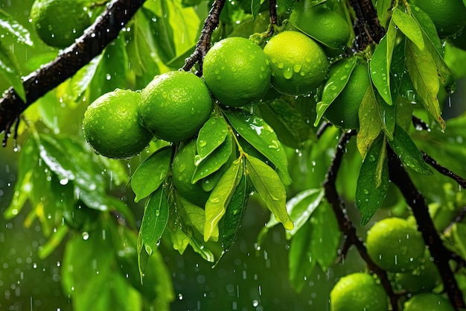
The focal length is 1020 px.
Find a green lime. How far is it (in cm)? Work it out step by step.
Location: (175, 105)
Edge pixels: (143, 124), (206, 86)
Apparent size = √((206 - 143)² + (124 - 86)²) = 74 px
Physical size ≈ 5.2 cm
Distance = focal length × physical size / apparent size = 1020 × 5.2 / 74 = 71.7 cm
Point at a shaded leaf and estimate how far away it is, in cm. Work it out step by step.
Location: (372, 180)
Edge pixels: (363, 224), (380, 135)
Apparent size = √((380 - 363)² + (224 - 135)²) = 91 px
Physical size ≈ 7.0 cm
Distance = focal length × physical size / apparent size = 1020 × 7.0 / 91 = 78.5 cm
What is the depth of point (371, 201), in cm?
78.1
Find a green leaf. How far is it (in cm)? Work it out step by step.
Location: (424, 79)
Edge pixels: (410, 42), (442, 130)
Apparent size = √((442 - 410)² + (130 - 42)²) = 94 px
Physical size ≈ 6.8 cm
Distance = focal length × physical size / apparent size = 1020 × 6.8 / 94 = 73.8 cm
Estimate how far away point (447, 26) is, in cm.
79.1
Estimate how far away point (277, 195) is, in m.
0.71
